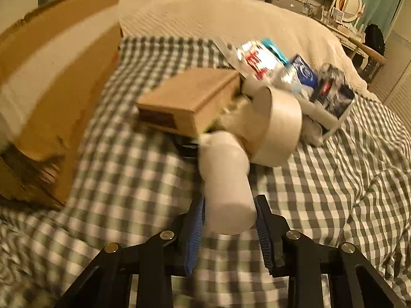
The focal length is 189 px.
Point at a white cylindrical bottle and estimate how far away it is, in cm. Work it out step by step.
Position in the image: (225, 181)
Opposite edges: (203, 186), (248, 180)
Size in pixels = √((248 − 203)² + (186 − 180)²) = 45 px
True size ≈ 3.0 cm
Distance from the camera = focal length × true size / size in pixels = 189 × 3.0 / 45 = 12.6 cm
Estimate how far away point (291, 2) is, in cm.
141.1
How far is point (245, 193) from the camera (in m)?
0.11
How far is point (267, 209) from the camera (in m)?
0.10
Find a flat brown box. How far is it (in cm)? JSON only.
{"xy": [190, 98], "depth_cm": 16.5}
